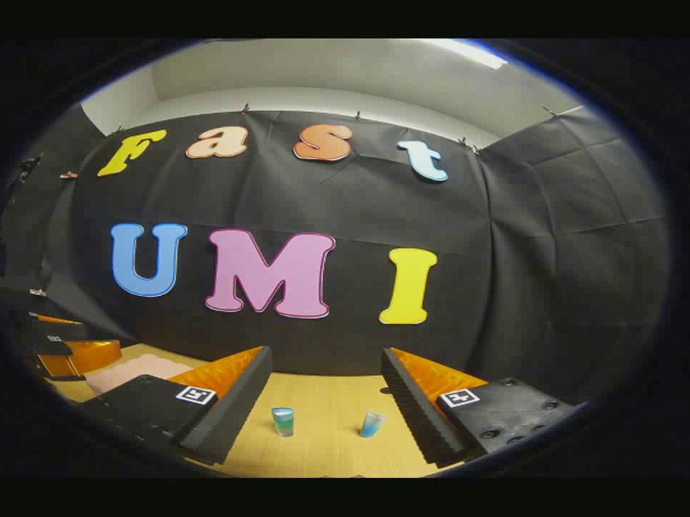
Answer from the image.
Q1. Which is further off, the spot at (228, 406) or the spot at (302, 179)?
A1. spot at (302, 179)

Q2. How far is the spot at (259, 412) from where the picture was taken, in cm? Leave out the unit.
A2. 39.8

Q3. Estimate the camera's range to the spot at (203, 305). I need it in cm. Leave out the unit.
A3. 53.4

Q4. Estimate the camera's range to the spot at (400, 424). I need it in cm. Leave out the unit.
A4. 38.4

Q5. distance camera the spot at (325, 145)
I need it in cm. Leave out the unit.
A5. 59.8

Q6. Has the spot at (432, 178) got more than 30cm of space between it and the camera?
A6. Yes.

